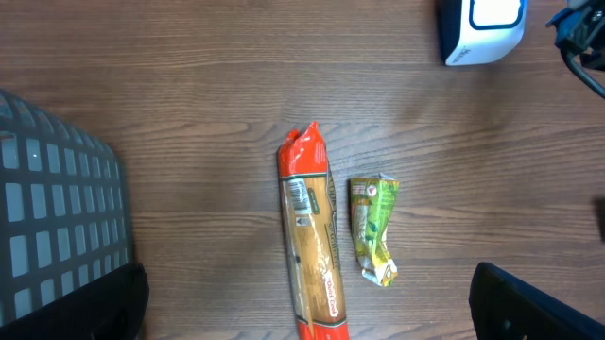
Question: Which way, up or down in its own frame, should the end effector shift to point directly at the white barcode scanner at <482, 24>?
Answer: up

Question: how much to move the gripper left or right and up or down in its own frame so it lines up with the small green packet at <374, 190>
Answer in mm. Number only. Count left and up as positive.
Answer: -85, -115

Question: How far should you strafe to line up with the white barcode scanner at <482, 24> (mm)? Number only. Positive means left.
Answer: -230

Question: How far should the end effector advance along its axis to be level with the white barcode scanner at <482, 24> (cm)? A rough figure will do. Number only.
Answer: 37

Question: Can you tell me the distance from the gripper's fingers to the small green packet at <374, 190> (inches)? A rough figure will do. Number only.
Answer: 12

